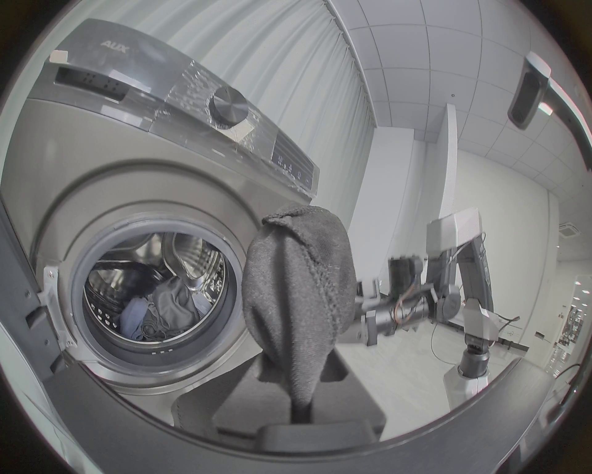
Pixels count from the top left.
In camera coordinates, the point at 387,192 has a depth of 2222 mm.
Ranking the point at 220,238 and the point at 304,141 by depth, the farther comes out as the point at 304,141.
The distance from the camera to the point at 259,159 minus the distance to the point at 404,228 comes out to -1894 mm.
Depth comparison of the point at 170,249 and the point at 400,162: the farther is the point at 400,162.
